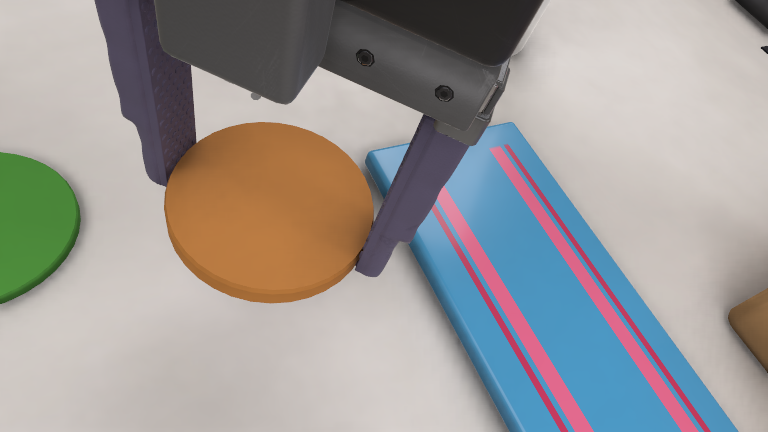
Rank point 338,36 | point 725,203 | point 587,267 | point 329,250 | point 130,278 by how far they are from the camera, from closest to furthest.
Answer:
point 338,36 < point 329,250 < point 130,278 < point 587,267 < point 725,203

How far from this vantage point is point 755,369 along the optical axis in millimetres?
333

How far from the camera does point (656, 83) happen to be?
0.499 meters

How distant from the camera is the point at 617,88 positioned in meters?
0.475

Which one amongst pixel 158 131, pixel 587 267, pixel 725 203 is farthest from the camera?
pixel 725 203

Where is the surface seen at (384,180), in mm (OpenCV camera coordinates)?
(0, -23, 322)

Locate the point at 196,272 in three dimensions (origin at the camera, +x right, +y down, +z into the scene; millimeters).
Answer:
(-74, 22, 198)

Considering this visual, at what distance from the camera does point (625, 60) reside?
0.507 m

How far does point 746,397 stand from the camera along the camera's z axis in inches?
12.54

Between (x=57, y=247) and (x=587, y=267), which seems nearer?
(x=57, y=247)

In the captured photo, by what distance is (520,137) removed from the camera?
378mm

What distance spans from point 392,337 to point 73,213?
183 mm

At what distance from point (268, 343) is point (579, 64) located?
0.395 meters

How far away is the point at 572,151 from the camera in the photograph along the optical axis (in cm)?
40.7

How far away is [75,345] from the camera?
235mm

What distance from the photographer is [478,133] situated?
13.8 centimetres

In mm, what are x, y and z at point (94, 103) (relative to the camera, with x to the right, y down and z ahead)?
(-181, -70, 312)

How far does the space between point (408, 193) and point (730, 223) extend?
0.367 meters

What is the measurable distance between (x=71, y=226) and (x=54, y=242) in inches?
0.45

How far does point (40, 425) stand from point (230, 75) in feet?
0.649

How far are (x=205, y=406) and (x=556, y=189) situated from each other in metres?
0.264

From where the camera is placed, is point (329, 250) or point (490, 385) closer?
point (329, 250)
